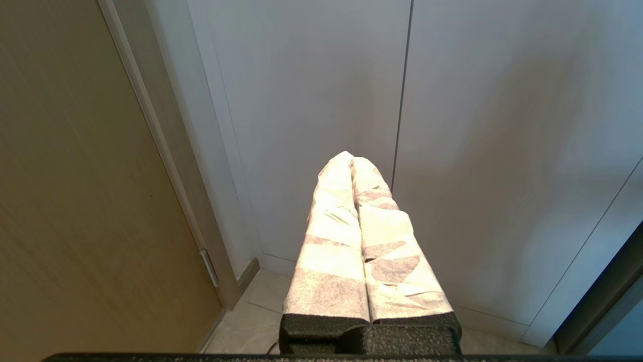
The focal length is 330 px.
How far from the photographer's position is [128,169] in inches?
27.99

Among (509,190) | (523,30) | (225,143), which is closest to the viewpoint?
(523,30)

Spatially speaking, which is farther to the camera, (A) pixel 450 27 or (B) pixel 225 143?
(B) pixel 225 143

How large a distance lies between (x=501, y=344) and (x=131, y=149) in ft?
3.799

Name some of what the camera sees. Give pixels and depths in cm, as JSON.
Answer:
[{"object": "cabinet doors", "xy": [477, 126], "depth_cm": 62.1}]

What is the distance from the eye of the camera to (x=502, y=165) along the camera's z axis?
0.644 meters

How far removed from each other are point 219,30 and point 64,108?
35.2 cm

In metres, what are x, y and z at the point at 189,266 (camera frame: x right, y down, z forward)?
(-0.401, 0.243, 0.986)

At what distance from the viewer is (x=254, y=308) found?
1211 millimetres

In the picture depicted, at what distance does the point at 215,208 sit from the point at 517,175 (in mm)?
822

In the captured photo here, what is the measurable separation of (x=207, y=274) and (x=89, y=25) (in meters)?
0.771

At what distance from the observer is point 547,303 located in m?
0.854

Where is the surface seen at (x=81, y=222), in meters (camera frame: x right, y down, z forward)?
(-0.469, 0.072, 0.632)

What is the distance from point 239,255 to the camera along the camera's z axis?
48.43 inches

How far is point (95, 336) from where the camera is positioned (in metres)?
0.706

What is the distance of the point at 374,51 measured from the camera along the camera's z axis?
0.622 m

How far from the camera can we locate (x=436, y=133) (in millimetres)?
670

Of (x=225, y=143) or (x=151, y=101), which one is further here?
(x=225, y=143)
